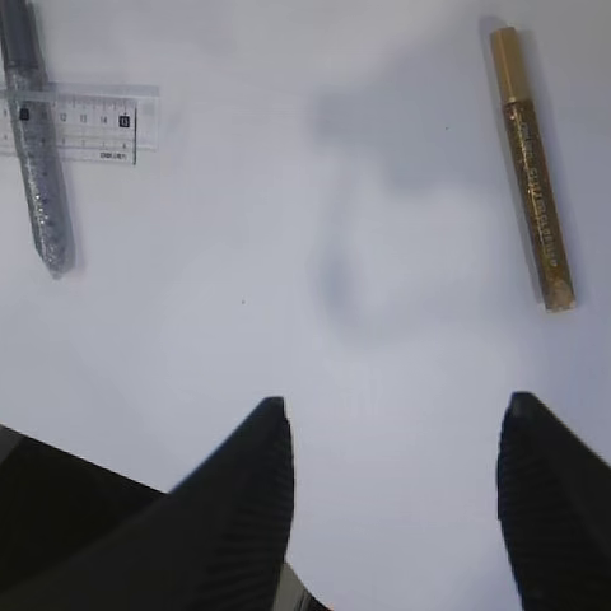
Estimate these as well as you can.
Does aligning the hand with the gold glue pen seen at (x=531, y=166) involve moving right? Yes.
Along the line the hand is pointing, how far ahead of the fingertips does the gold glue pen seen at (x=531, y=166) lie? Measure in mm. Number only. 174
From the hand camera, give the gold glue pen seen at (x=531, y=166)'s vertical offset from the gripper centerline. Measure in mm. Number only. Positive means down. -5
